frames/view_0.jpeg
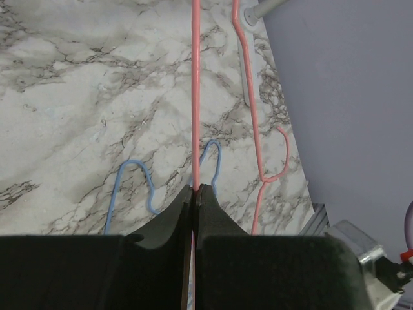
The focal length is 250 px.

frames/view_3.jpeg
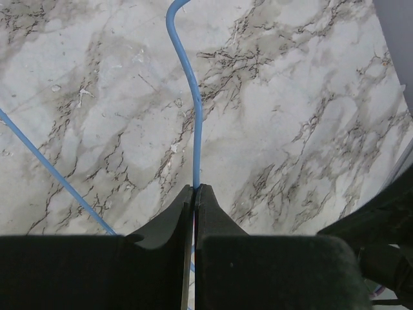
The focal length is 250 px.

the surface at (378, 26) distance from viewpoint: 38.6 cm
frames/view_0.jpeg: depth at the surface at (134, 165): 34.7 cm
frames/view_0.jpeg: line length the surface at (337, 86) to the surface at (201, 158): 38.6 cm
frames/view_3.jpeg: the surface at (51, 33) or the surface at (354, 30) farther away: The surface at (354, 30)
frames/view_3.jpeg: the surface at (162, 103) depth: 23.6 cm
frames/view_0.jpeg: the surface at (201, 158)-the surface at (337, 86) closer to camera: The surface at (201, 158)
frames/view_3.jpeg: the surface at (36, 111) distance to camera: 19.0 cm
